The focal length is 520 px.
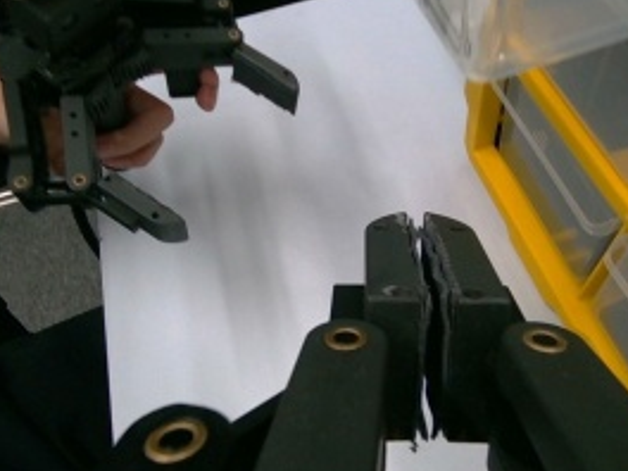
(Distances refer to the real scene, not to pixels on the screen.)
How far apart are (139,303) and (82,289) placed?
0.795 metres

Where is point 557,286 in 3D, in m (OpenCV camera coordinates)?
(0.142, 0.030, 0.291)

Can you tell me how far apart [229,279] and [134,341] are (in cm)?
7.0

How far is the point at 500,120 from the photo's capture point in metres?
0.326

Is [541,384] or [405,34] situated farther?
[405,34]

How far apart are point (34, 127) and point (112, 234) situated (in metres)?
0.156

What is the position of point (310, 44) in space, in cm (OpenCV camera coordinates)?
(-0.3, -17.1, 45.8)

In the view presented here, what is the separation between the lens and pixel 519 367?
0.205 ft

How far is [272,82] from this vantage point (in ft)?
0.884

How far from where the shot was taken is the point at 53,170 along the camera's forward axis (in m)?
0.261

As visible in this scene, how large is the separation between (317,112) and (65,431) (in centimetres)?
29.2

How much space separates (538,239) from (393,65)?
20.7cm

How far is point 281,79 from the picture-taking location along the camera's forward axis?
0.871ft

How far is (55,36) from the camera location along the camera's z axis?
229mm

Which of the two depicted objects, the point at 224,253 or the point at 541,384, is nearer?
the point at 541,384

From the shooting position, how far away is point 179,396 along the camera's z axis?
1.062ft

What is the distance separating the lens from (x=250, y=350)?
330mm

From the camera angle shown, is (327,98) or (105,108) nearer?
(105,108)

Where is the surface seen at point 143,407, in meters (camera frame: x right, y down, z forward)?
(-0.100, 0.103, 0.323)

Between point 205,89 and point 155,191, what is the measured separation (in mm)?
137

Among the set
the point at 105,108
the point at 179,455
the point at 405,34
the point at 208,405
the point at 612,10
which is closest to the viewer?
the point at 179,455

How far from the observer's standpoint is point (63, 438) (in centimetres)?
37.0

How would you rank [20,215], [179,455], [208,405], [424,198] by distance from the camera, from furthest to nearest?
[20,215]
[424,198]
[208,405]
[179,455]
